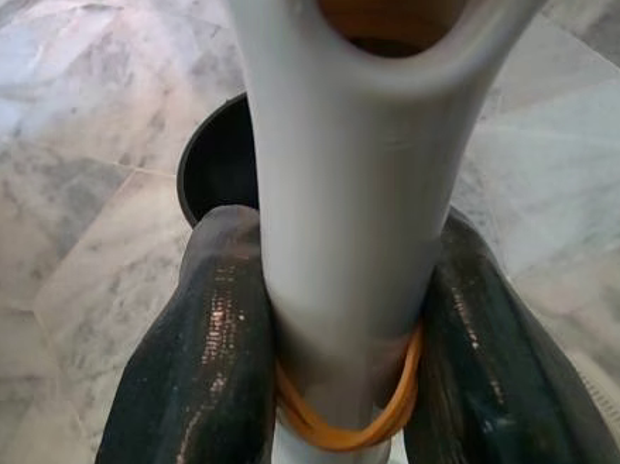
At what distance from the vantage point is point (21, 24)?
1386 millimetres

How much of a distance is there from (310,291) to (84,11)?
153.6cm

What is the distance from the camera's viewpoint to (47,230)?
1008 millimetres

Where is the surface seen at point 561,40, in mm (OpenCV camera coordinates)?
(485, -371, 1098)

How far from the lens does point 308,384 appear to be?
76 millimetres

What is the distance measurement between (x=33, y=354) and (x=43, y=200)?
0.999 feet

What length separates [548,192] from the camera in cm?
92.5

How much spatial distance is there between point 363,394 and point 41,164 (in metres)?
1.168

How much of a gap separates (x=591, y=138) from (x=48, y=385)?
955mm

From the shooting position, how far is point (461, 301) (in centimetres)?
6.9

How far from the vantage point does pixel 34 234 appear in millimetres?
1006

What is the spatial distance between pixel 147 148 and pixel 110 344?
1.291 ft

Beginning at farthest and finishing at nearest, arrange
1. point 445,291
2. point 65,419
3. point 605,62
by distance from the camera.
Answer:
point 605,62 > point 65,419 > point 445,291

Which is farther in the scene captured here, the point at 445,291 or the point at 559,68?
the point at 559,68

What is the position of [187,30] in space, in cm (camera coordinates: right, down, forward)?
(-28.2, -46.4, 127.6)

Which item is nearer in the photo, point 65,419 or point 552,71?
point 65,419

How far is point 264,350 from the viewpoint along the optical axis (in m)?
0.065

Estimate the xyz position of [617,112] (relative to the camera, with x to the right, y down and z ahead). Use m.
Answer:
(0.528, -0.207, 0.989)

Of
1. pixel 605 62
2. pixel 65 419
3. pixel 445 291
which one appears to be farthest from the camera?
pixel 605 62

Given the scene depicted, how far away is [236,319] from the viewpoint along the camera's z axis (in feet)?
0.208

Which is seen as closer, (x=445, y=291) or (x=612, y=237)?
(x=445, y=291)

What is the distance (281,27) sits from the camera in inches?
2.98

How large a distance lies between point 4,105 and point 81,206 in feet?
1.290
